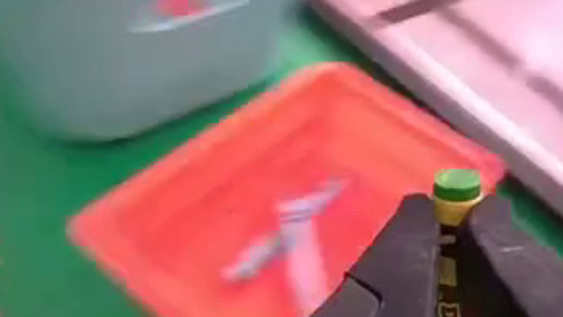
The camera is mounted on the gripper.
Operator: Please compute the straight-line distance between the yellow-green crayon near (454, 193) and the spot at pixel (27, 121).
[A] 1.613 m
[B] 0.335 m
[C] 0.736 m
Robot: B
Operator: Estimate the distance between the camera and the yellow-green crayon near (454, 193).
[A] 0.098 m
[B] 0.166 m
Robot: A
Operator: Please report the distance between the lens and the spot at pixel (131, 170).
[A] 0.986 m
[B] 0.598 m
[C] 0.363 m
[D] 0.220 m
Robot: C
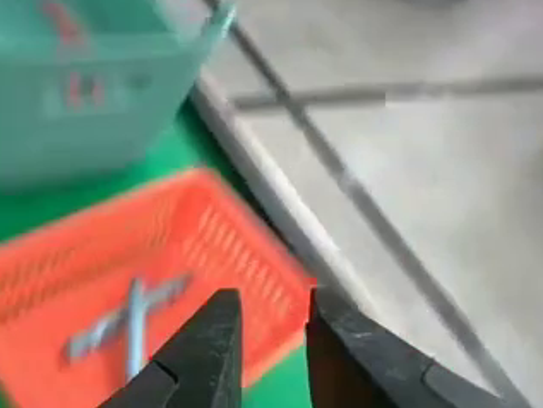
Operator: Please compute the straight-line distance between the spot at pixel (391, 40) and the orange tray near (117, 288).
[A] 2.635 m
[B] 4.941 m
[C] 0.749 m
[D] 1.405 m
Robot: A
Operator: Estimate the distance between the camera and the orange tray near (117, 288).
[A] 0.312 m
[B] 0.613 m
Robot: A
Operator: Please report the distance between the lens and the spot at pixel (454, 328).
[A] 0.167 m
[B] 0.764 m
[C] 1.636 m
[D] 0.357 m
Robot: C
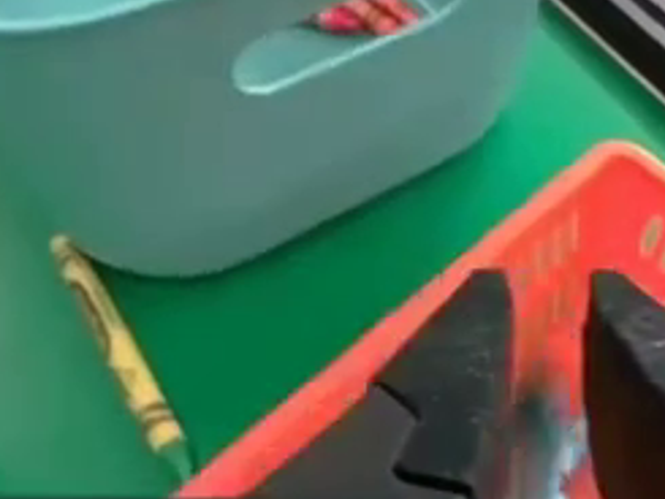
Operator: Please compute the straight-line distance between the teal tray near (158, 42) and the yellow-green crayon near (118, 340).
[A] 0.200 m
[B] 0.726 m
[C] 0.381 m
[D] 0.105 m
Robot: D
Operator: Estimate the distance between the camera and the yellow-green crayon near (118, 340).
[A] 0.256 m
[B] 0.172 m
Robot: A
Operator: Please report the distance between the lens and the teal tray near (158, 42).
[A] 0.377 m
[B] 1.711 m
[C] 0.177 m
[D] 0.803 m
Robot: C
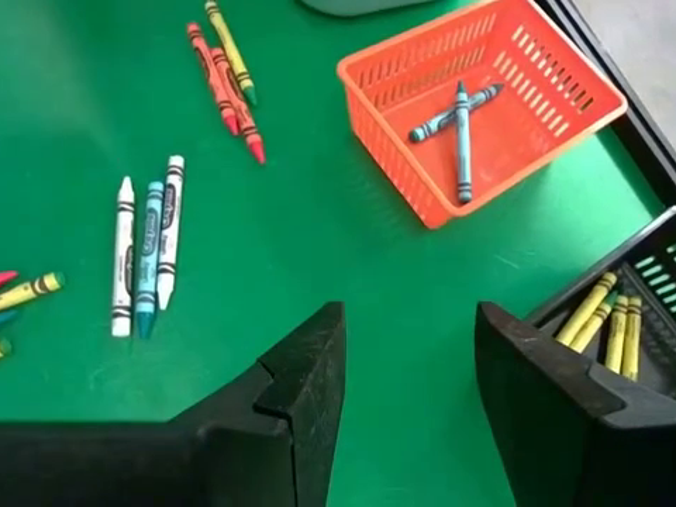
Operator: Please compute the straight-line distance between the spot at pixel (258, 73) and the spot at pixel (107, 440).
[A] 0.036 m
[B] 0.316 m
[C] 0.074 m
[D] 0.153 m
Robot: B
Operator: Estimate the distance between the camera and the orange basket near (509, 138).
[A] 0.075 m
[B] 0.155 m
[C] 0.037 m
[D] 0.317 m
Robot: D
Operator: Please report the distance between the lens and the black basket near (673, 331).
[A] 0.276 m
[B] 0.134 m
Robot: A
